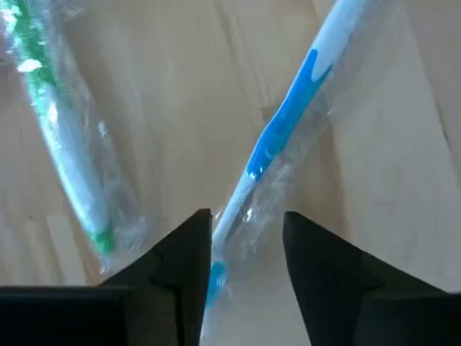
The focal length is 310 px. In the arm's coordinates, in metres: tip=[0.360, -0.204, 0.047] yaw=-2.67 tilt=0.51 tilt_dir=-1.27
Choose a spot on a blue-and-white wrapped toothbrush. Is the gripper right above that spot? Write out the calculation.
Blue-and-white wrapped toothbrush: pixel (280, 144)
Going straight down, the gripper lands at: (237, 228)
Error right in the image ~ 0.018 m
Error up in the image ~ 0.037 m
Image right, in the arm's axes = (cos(yaw), sin(yaw)) = (cos(-2.67), sin(-2.67)) = (-0.891, -0.454)
Image up, in the arm's axes = (-sin(yaw), cos(yaw)) = (0.454, -0.891)
Move = error right * image right + error up * image up = 0.018 * (-0.891, -0.454) + 0.037 * (0.454, -0.891) = (0.001, -0.041) m
Target = tip + move = (0.360, -0.204) + (0.001, -0.041) = (0.361, -0.245) m
Length of the move = sqrt(0.001**2 + (-0.041)**2) = 0.041 m
Lined up (within 0.02 m)? 0.041 >= 0.02, so no
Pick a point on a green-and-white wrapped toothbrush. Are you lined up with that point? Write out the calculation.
Green-and-white wrapped toothbrush: pixel (64, 144)
Going straight down, the gripper lands at: (237, 228)
Error right in the image ~ -0.072 m
Error up in the image ~ 0.035 m
Image right, in the arm's axes = (cos(yaw), sin(yaw)) = (cos(-2.67), sin(-2.67)) = (-0.891, -0.454)
Image up, in the arm's axes = (-sin(yaw), cos(yaw)) = (0.454, -0.891)
Move = error right * image right + error up * image up = -0.072 * (-0.891, -0.454) + 0.035 * (0.454, -0.891) = (0.080, 0.002) m
Target = tip + move = (0.360, -0.204) + (0.080, 0.002) = (0.440, -0.202) m
Length of the move = sqrt(0.080**2 + 0.002**2) = 0.080 m
Lined up (within 0.02 m)? 0.080 >= 0.02, so no
